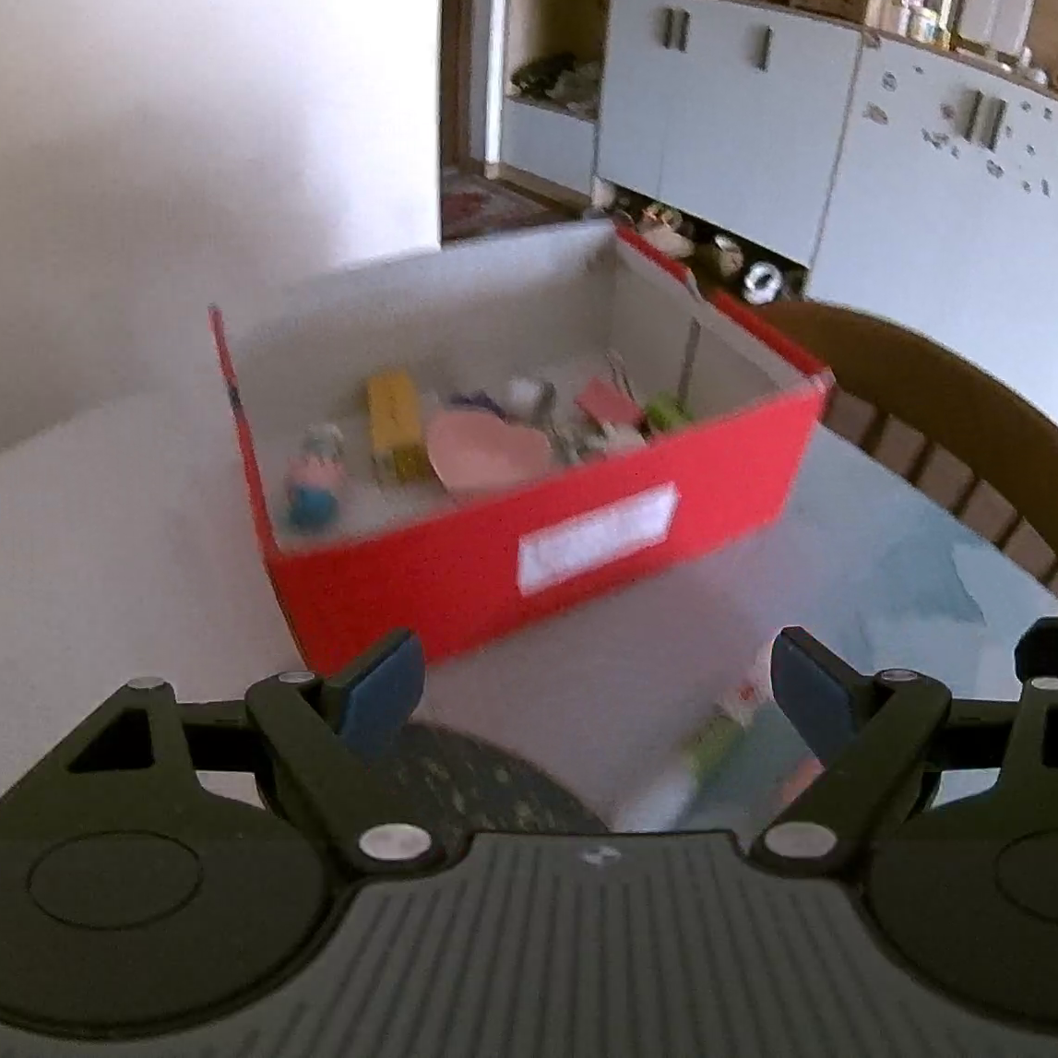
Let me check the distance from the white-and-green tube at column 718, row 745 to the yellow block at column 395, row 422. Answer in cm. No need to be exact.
roughly 25 centimetres

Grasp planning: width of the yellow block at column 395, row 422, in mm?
roughly 34 millimetres

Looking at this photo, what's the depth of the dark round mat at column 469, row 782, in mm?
roughly 275 millimetres

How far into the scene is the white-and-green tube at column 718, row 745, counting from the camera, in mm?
roughly 282 millimetres

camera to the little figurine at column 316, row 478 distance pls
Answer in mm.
roughly 361 millimetres

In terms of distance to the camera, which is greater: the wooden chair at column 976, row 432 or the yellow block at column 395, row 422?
the wooden chair

